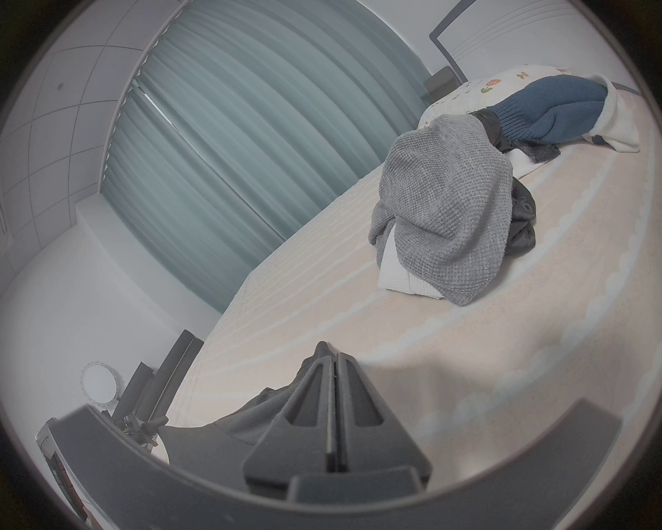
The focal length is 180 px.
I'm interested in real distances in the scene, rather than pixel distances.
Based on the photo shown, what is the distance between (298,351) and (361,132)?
1.383 meters

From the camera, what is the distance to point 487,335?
0.104 meters

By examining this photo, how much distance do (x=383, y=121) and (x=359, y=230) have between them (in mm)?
1159

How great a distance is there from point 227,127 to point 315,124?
68.6 cm

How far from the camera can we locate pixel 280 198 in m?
1.377

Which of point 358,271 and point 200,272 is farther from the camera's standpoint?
point 200,272

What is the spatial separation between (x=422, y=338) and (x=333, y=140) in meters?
1.368

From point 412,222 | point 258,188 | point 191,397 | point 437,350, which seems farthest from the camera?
point 258,188

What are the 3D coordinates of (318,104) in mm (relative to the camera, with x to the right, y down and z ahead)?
(-83, -1111, 977)

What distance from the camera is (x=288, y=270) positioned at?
0.636m

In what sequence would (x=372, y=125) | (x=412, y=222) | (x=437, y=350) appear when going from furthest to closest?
(x=372, y=125) → (x=412, y=222) → (x=437, y=350)

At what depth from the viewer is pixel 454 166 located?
0.391 ft

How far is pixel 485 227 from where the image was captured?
4.21 inches

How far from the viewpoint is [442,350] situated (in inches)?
4.89

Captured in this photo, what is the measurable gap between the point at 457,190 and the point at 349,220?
44.0 centimetres

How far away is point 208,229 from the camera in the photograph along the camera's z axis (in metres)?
1.588

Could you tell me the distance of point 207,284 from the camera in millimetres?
2043

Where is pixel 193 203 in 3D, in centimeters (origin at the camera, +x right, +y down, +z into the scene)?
(-132.8, -59.9, 141.7)

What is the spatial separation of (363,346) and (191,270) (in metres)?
2.459

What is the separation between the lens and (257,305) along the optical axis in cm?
61.1

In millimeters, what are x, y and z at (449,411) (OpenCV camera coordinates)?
(83, 102, 88)

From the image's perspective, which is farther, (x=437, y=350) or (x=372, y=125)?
(x=372, y=125)

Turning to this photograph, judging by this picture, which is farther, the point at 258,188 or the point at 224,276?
the point at 224,276
